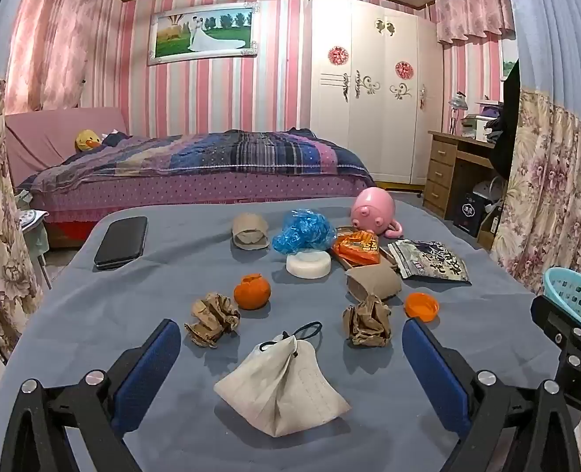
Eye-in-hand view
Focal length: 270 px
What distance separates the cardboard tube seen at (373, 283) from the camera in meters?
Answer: approximately 0.283 m
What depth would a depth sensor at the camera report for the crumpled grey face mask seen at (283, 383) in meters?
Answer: approximately 0.177 m
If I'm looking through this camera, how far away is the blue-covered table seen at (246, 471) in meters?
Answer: approximately 0.124 m
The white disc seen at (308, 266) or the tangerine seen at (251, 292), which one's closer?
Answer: the tangerine
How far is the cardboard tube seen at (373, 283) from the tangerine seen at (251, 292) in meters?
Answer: approximately 0.131 m
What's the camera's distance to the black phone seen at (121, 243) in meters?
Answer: approximately 0.373 m
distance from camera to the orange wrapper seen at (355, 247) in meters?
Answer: approximately 0.373 m
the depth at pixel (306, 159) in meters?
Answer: approximately 1.290 m
